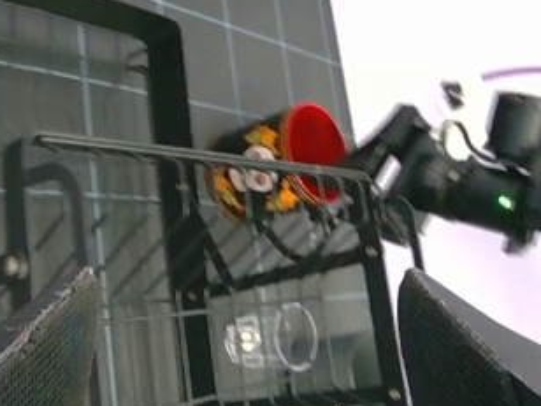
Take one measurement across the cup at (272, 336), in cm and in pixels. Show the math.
Real span ≈ 6.6 cm
Edge pixels: (272, 306), (272, 369)
Span in the image = 369 − 306 = 63 px
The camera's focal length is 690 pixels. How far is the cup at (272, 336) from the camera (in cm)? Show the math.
Depth = focal length × real span ÷ span in the image = 690 × 6.6 ÷ 63 = 72.3 cm
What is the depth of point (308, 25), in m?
0.940
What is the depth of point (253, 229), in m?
0.753
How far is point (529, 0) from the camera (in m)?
0.884
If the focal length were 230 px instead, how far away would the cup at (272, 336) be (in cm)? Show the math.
Depth = focal length × real span ÷ span in the image = 230 × 6.6 ÷ 63 = 24.1 cm
